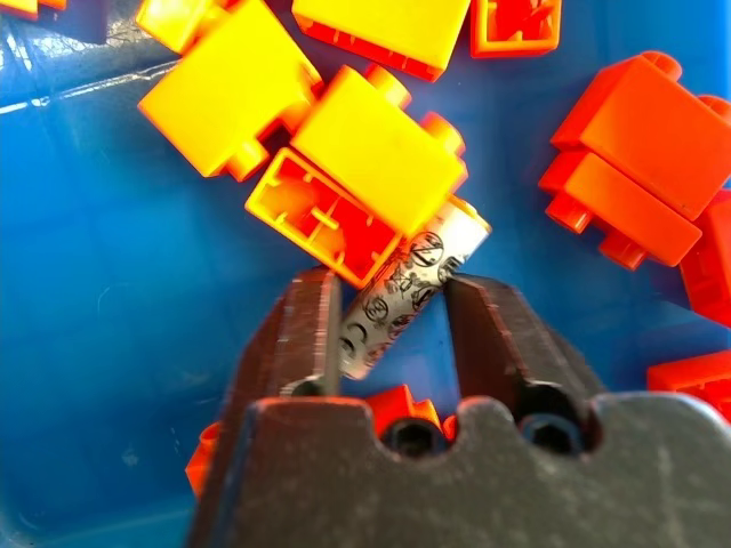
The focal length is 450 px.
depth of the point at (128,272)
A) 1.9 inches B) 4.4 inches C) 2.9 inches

B) 4.4 inches

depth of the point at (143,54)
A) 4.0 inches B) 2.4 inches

A) 4.0 inches

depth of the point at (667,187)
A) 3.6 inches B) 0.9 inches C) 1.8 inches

A) 3.6 inches

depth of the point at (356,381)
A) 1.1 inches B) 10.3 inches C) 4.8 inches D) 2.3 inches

C) 4.8 inches

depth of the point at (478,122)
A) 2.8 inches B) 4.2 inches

B) 4.2 inches

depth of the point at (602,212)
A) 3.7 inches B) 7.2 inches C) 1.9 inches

A) 3.7 inches

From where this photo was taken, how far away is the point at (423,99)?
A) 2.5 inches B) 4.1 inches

B) 4.1 inches

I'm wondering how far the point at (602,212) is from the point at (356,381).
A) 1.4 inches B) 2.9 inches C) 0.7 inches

B) 2.9 inches

